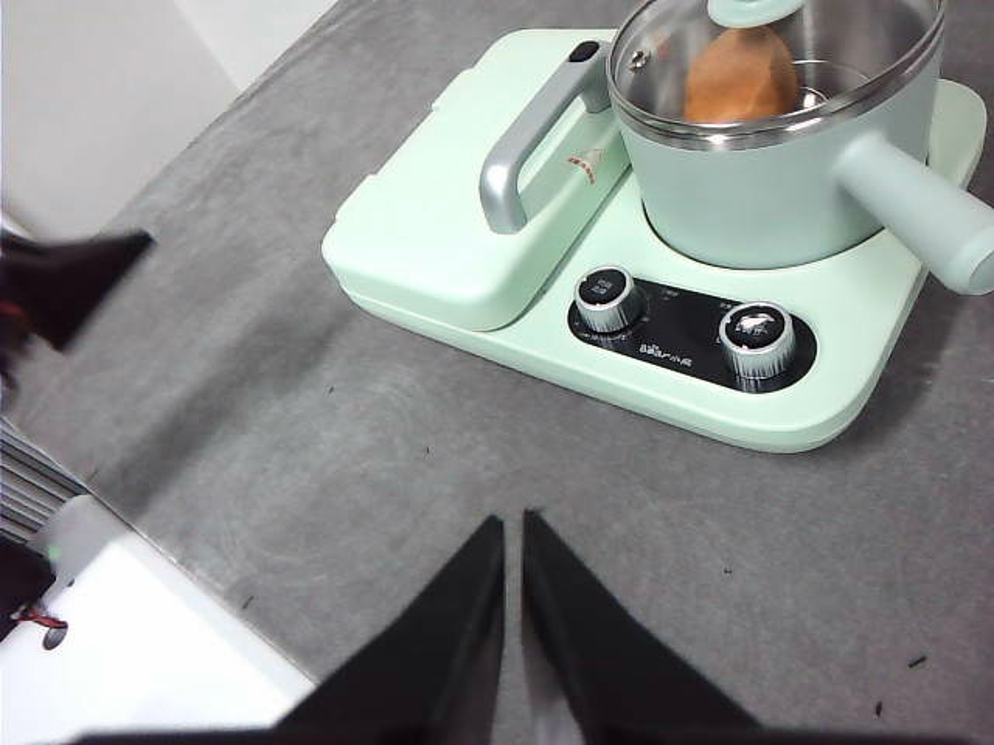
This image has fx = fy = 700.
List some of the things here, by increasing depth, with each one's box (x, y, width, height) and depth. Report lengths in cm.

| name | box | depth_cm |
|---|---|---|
| mint green pot | [607, 0, 387, 295] | 32.2 |
| brown egg | [683, 26, 117, 98] | 33.9 |
| mint green electric cooker | [323, 0, 671, 452] | 41.4 |

